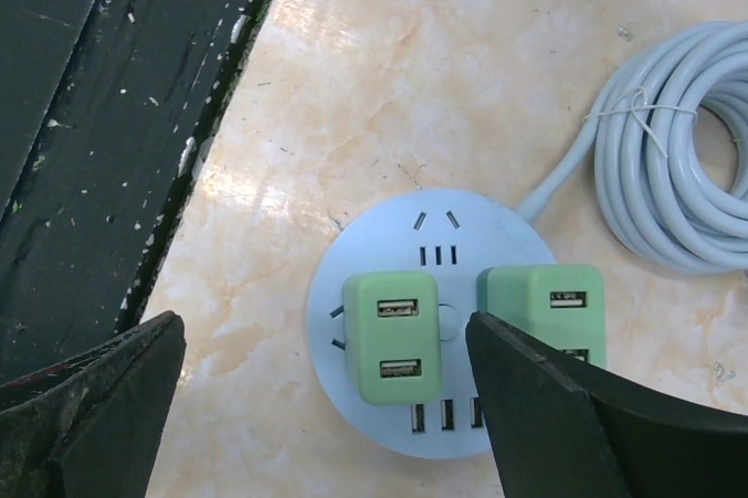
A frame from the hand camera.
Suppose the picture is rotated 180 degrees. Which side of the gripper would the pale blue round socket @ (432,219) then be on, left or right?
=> left
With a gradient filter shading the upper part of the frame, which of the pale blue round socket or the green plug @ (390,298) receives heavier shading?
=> the pale blue round socket
